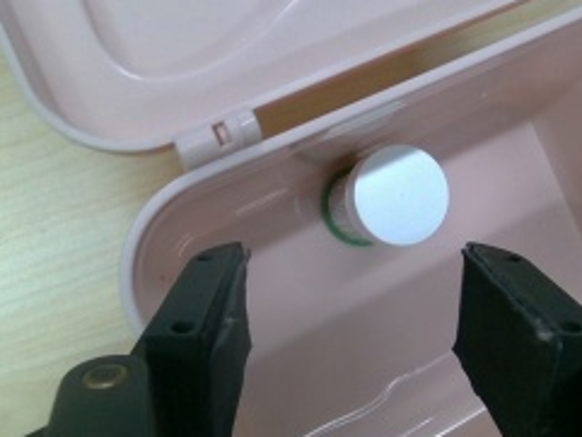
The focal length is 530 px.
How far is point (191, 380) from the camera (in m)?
0.076
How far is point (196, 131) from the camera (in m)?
0.119
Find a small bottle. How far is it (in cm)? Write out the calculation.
Pixel: (390, 196)
Opposite edges: (386, 146), (386, 245)
Apparent size = 245 - 146 = 99 px
Actual size: about 3.9 cm
Depth = focal length * actual size / apparent size = 530 * 3.9 / 99 = 20.9 cm
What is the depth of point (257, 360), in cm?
24.6
